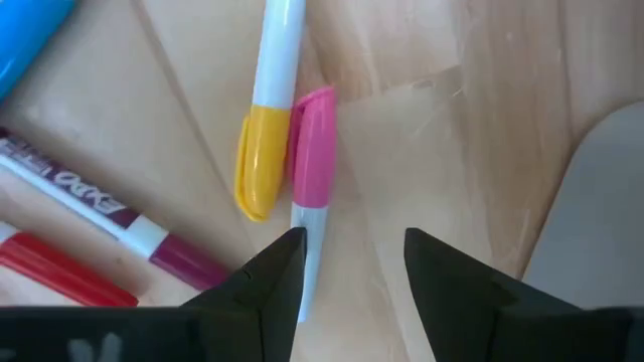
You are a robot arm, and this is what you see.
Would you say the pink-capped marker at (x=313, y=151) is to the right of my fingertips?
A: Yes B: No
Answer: B
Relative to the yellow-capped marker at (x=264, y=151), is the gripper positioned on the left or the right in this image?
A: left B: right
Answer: B
